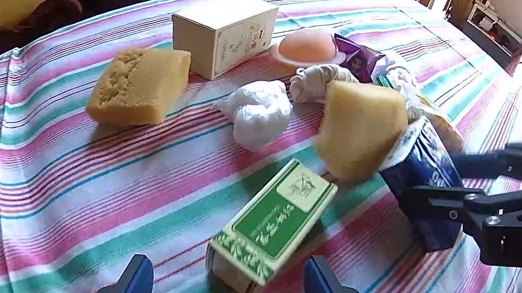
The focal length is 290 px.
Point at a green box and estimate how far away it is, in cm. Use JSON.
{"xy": [273, 224], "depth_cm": 13.3}
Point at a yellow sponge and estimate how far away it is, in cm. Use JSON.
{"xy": [361, 130], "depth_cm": 15.5}
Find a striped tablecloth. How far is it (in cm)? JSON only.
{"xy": [45, 191], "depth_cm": 17.0}
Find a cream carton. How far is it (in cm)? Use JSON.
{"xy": [225, 31], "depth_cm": 21.4}
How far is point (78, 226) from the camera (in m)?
0.157
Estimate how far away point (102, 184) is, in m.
0.174
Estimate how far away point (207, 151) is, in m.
0.196
